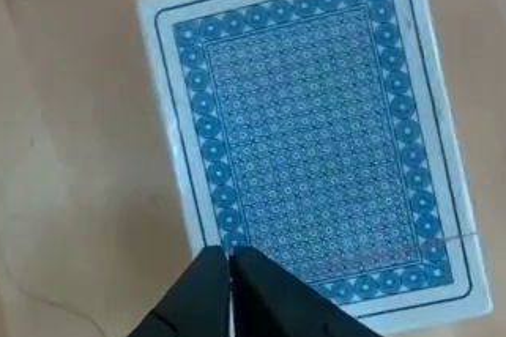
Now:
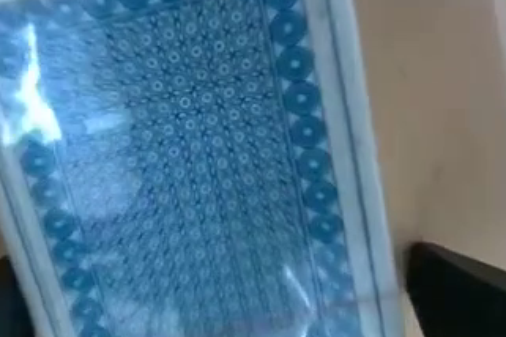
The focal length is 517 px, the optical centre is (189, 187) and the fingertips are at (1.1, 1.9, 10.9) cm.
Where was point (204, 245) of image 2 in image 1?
[325, 192]
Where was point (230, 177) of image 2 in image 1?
[346, 140]
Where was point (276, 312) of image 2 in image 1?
[381, 248]
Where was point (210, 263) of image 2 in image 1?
[330, 207]
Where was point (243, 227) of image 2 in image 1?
[354, 178]
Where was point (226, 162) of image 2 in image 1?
[342, 129]
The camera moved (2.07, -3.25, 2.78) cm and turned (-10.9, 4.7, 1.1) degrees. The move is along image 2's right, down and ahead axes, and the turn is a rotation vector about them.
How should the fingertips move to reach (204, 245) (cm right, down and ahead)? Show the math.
Match in image 1: (325, 192)
Lens distortion: small
With the camera's turn undone = (325, 192) rotated by (10.9, -4.7, -1.1) degrees = (281, 91)
Disparity in y = 91 - 245 = -154 px
Pixels from centre = 91 - 187 = -96 px
Depth = (focal length · move down - pixels from centre · move ahead) / disparity = (517 · (-3.25) - (-96) · 2.78) / (-154) = (-1680.25 - (-266.88)) / (-154) = -1413.37 / (-154) = 9.2 cm
Right of the camera = (x - centre x) · depth / focal length = (204 - 189) · 9.2 / 517 = 0.3 cm
Down from the camera = (y - centre y) · depth / focal length = (245 - 187) · 9.2 / 517 = 1.0 cm
Offset = (right, down, depth) - fingertips = (0.3, 1.0, 9.2) - (1.1, 1.9, 10.9) = (-0.8, -0.9, -1.7) cm
Between the fingers? maybe
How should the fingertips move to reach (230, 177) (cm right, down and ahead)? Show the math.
Match in image 1: (346, 140)
Lens distortion: small
With the camera's turn undone = (346, 140) rotated by (10.9, -4.7, -1.1) degrees = (304, 37)
Disparity in y = 37 - 177 = -140 px
Pixels from centre = 37 - 187 = -150 px
Depth = (focal length · move down - pixels from centre · move ahead) / disparity = (517 · (-3.25) - (-150) · 2.78) / (-140) = (-1680.25 - (-417)) / (-140) = -1263.25 / (-140) = 9.0 cm
Right of the camera = (x - centre x) · depth / focal length = (230 - 189) · 9.0 / 517 = 0.7 cm
Down from the camera = (y - centre y) · depth / focal length = (177 - 187) · 9.0 / 517 = -0.2 cm
Offset = (right, down, depth) - fingertips = (0.7, -0.2, 9.0) - (1.1, 1.9, 10.9) = (-0.4, -2.1, -1.9) cm
Between the fingers? no
